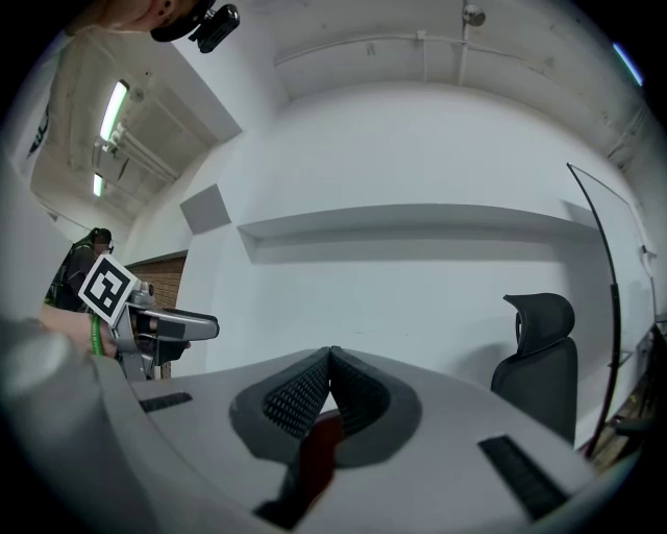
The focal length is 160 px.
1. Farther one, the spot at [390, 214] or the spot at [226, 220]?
The spot at [226, 220]
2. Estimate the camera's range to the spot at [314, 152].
676 mm
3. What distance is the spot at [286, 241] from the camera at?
759 mm
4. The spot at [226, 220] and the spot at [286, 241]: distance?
308 mm
